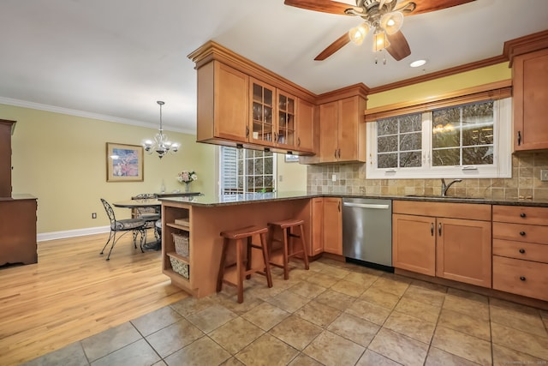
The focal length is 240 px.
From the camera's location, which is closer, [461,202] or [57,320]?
[57,320]

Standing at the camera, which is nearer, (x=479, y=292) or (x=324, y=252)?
(x=479, y=292)

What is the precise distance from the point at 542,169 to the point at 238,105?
312cm

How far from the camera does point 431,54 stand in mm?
2434

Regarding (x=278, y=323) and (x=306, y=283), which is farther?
(x=306, y=283)

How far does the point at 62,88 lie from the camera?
3.46 metres

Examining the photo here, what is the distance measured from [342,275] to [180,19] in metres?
2.99

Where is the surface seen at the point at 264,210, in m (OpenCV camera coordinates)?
(-0.12, 0.34, 2.92)

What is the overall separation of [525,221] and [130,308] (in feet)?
11.3

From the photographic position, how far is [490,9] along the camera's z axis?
1.80 metres

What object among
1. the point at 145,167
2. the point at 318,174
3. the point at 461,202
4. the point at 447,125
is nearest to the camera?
the point at 461,202

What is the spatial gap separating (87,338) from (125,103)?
12.2 feet

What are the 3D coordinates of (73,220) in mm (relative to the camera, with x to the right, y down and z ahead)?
(-3872, 726, 4547)

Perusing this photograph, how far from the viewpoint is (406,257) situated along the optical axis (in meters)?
2.60

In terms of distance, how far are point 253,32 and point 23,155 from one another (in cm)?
467

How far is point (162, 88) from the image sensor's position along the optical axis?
3.47 metres

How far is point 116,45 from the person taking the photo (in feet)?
7.72

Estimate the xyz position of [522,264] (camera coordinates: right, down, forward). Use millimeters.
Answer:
(2112, 691, 2002)

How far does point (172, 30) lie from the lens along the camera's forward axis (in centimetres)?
210

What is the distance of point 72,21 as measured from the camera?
6.56ft

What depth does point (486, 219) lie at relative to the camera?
215 cm

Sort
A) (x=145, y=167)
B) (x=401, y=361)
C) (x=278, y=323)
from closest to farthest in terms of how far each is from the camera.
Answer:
(x=401, y=361), (x=278, y=323), (x=145, y=167)

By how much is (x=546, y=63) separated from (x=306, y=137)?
96.1 inches
